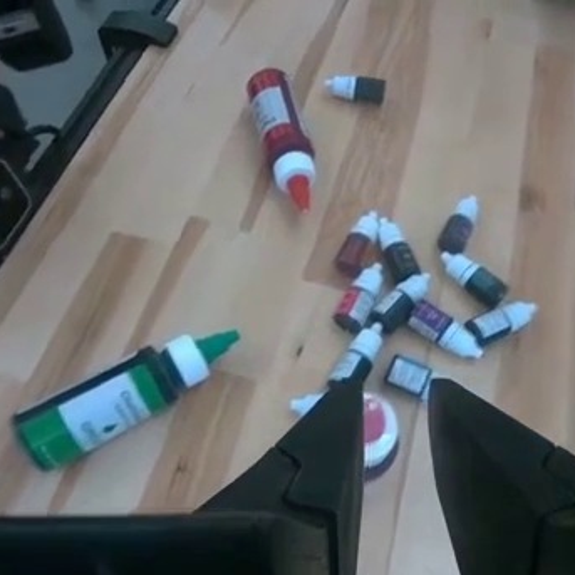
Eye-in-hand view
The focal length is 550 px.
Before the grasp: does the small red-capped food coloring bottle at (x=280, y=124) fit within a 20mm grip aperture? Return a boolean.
False
